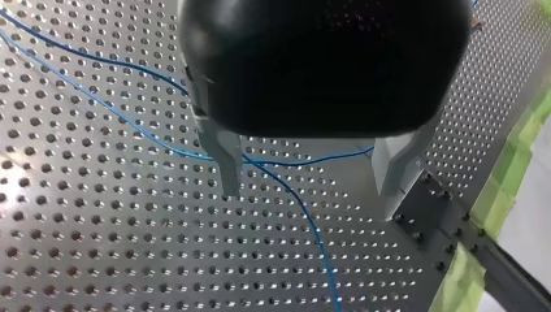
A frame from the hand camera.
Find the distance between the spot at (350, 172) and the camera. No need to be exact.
The spot at (350, 172) lies at roughly 0.47 meters from the camera.
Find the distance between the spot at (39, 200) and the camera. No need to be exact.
The spot at (39, 200) lies at roughly 0.33 meters from the camera.
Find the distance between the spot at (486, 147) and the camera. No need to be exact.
The spot at (486, 147) lies at roughly 0.59 meters from the camera.
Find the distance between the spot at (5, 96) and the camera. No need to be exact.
The spot at (5, 96) lies at roughly 0.34 meters from the camera.
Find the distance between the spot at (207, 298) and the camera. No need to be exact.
The spot at (207, 298) lies at roughly 0.35 meters from the camera.
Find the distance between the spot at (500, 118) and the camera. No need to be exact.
The spot at (500, 118) lies at roughly 0.64 meters from the camera.
